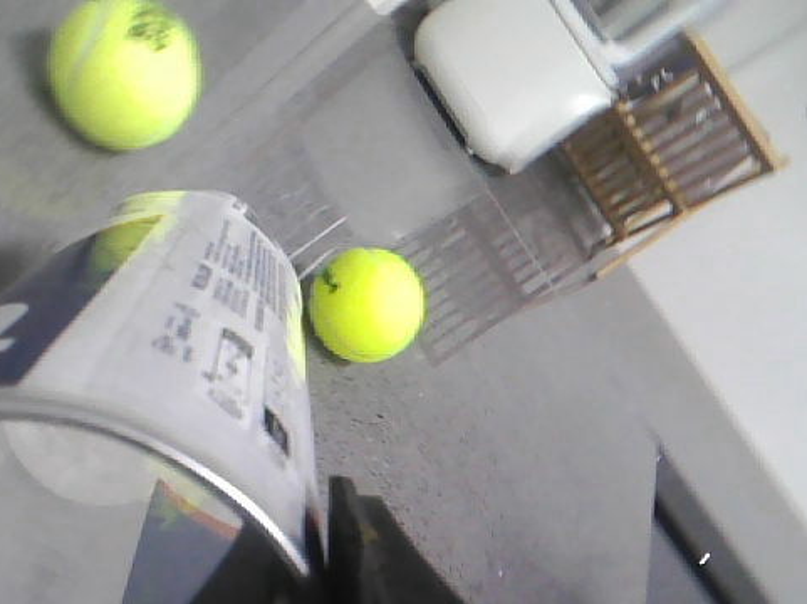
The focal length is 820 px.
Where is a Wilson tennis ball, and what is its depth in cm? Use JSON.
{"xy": [126, 71], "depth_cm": 35.7}
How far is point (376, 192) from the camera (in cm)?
68.0
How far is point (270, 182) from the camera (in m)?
0.533
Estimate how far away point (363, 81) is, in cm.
79.2
